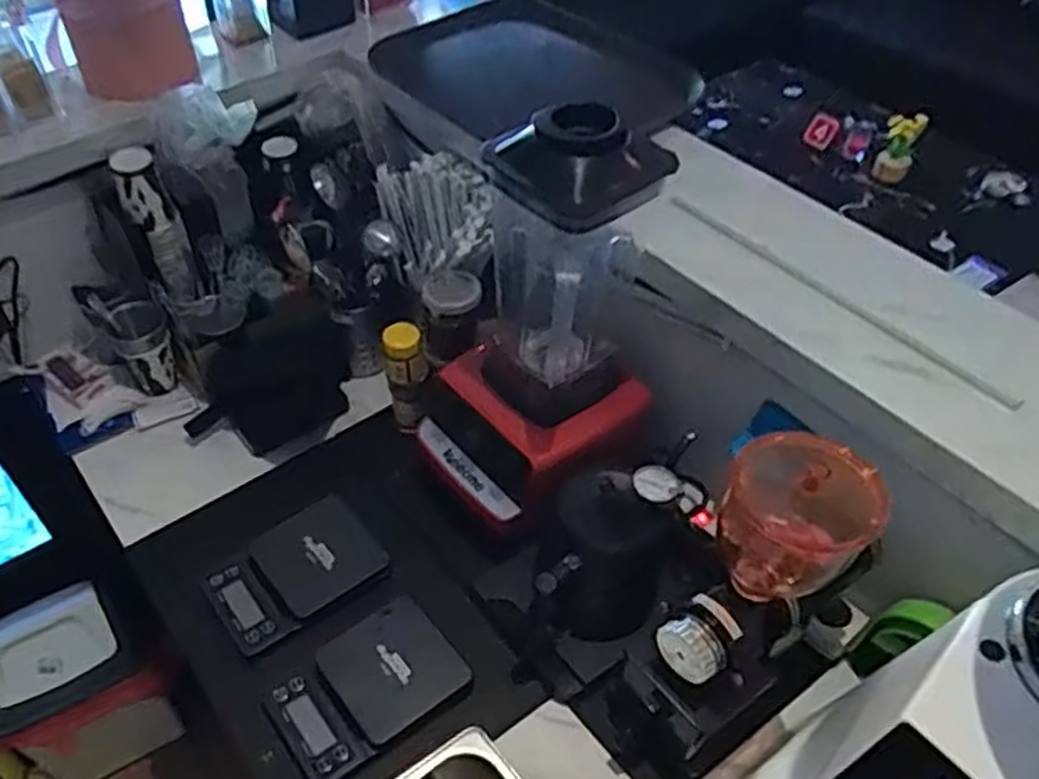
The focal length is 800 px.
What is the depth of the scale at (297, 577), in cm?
92.6
